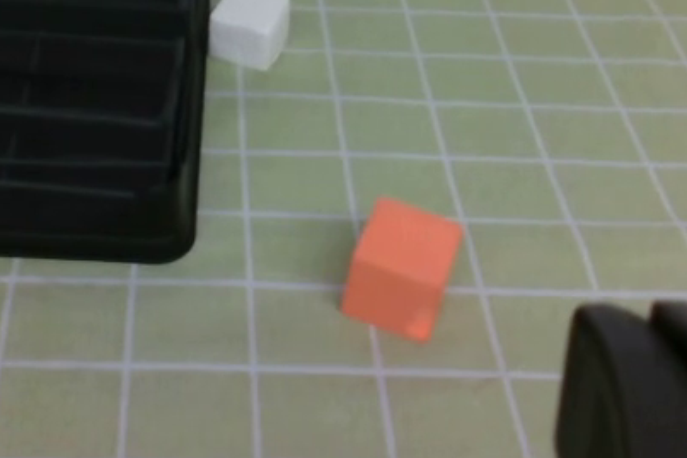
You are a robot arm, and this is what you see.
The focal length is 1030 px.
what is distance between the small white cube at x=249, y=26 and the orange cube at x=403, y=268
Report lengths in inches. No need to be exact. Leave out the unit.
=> 8
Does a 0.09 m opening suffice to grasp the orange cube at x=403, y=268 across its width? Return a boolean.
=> true
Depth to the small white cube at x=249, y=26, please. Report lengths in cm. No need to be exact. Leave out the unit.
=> 56
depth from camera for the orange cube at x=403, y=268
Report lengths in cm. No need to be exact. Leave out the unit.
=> 41
